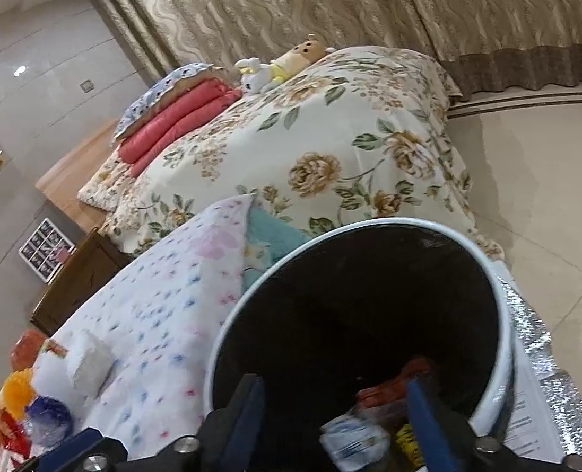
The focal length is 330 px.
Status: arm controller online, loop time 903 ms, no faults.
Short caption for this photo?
Gripper over a bin in a bedroom
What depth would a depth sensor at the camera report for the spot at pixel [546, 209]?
0.710 meters
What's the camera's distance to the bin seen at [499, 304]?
0.135 meters
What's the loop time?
903 ms
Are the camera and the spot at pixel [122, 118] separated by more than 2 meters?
No
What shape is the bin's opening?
The bin's opening is round.
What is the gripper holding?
Nothing that can be clearly seen
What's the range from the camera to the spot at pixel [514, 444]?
0.229 meters
